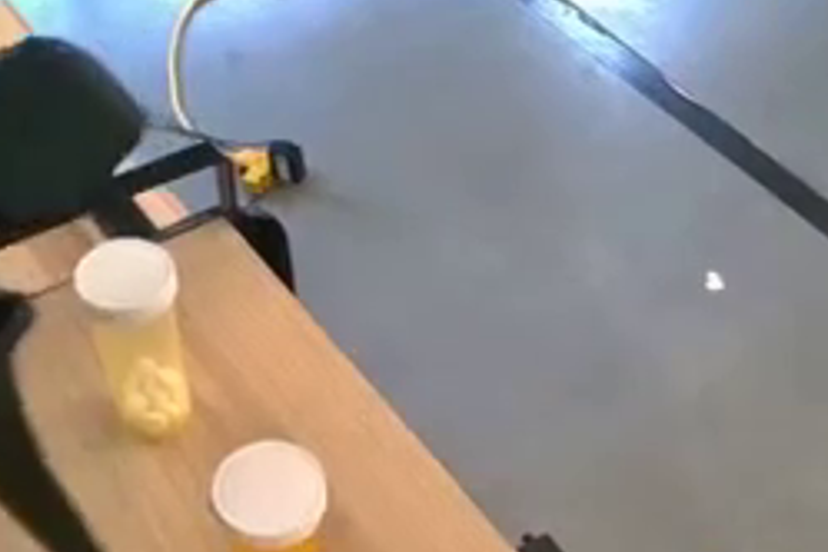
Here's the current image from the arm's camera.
### If you removed whichever of the white cap at (x=267, y=487) or the pale yellow bottle at (x=128, y=267) is further right in the image, which would remain?
the pale yellow bottle

### From the camera's view, to catch the white cap at (x=267, y=487) before it topples sideways into the pale yellow bottle at (x=128, y=267), put the support on its right or left side?
left

